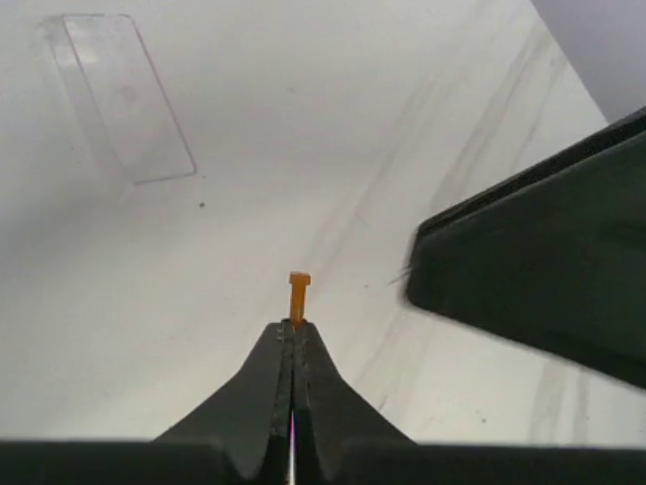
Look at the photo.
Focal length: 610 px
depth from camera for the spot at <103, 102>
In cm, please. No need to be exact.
It's about 30 cm away.
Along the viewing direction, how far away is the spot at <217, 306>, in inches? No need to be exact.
About 11 in.
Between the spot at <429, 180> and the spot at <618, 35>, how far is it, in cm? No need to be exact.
It's about 34 cm.
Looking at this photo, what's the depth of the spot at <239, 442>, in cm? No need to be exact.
Approximately 8 cm.
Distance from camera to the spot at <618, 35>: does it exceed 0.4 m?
yes
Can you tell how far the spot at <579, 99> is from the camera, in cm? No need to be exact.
Depth: 58 cm.
